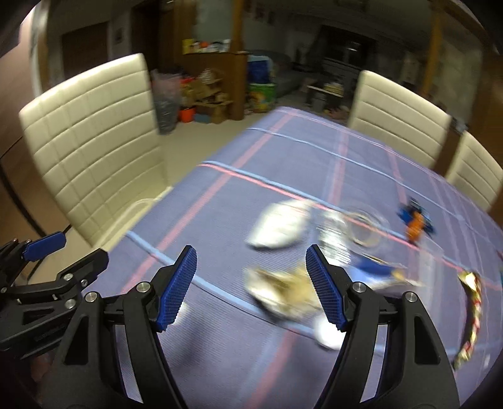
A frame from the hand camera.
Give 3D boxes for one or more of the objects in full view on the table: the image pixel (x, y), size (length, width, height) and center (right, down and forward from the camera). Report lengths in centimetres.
- white round object: [282, 224], [7.2, 4.7, 2.7], [3.3, 2.4, 21.4] cm

